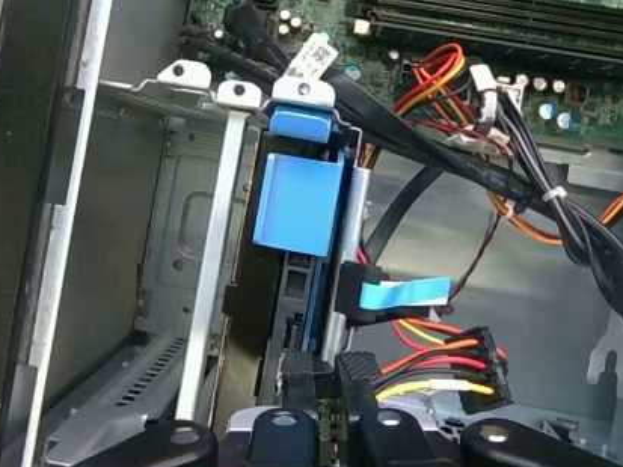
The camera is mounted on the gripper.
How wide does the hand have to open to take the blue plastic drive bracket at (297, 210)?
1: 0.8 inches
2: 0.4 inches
1

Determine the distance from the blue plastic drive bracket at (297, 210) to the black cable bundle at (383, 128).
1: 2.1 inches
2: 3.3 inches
2

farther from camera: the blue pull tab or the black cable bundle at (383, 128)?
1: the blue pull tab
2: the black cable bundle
2

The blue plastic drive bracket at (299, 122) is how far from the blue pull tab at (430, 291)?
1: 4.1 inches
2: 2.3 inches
2

